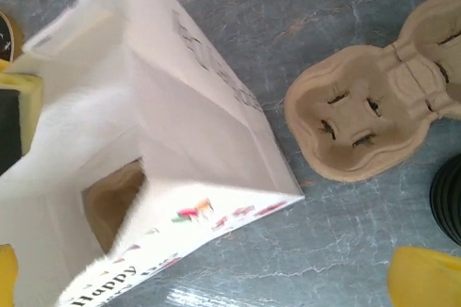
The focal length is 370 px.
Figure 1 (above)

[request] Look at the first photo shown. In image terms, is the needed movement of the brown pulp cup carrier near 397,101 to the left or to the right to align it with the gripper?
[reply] left
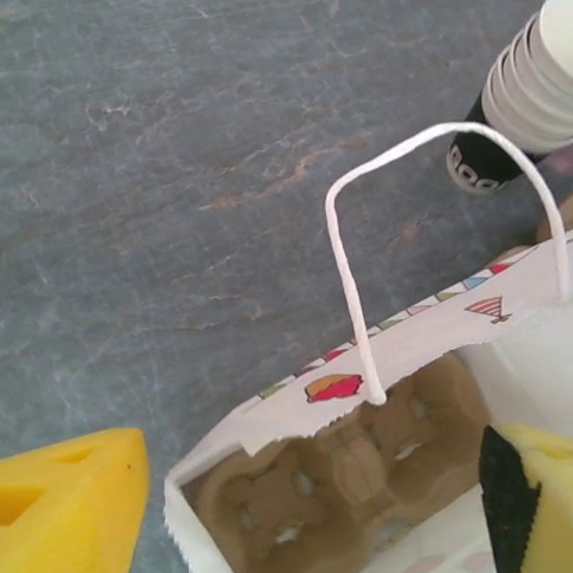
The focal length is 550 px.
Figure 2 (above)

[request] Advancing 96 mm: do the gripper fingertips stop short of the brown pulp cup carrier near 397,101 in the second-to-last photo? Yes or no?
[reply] yes
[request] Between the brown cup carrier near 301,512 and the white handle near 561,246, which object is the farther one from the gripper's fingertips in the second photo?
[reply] the brown cup carrier
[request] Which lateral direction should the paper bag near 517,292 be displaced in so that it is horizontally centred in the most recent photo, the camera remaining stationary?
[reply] left
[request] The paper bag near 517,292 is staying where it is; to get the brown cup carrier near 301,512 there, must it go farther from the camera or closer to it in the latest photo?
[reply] closer
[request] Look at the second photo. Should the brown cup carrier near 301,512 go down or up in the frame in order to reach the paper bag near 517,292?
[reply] up
